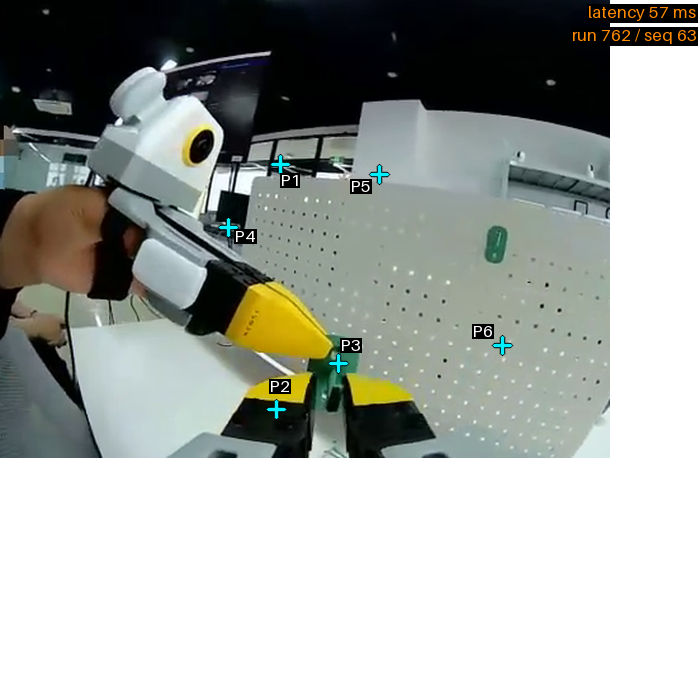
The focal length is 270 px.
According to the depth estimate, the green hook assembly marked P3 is 0.12 meters from the camera.
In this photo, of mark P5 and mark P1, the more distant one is mark P1.
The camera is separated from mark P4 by 2.79 meters.
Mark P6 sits 0.24 meters from the camera.
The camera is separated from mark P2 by 0.07 meters.
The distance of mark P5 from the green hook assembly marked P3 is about 2.89 meters.
